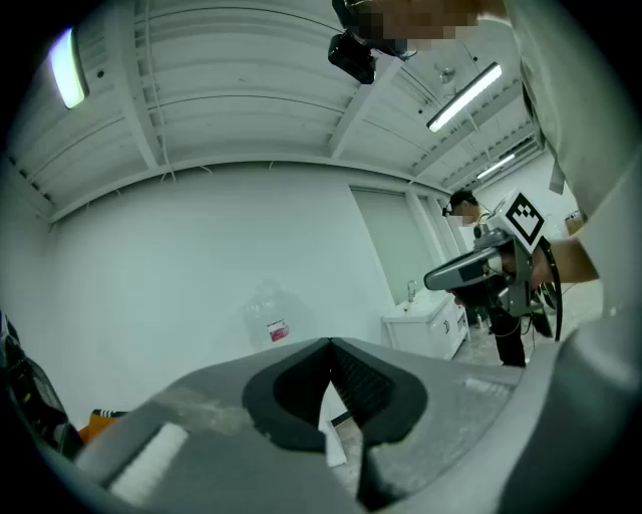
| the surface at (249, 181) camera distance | 4.4 ft |
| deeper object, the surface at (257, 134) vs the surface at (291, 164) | the surface at (291, 164) |
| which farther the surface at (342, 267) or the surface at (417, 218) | the surface at (417, 218) |
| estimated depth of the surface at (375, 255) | 5.5 ft |
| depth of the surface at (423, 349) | 3.7 ft |
